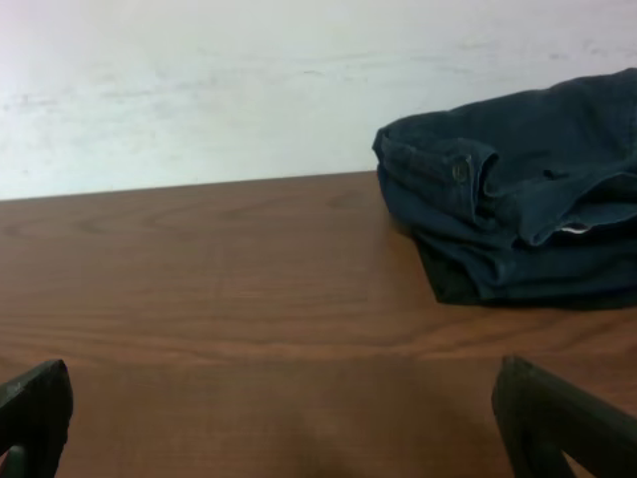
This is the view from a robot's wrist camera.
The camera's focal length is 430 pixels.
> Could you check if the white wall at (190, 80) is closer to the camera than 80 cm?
yes
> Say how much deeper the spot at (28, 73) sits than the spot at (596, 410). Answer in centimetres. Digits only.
47.3
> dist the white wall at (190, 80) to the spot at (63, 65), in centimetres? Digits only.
17.4
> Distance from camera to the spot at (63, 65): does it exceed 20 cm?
yes
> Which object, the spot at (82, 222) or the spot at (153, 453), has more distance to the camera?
spot at (82, 222)
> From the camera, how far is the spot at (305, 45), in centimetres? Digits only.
53.4
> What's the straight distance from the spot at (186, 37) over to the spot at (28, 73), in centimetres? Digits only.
23.1
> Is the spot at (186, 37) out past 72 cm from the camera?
no
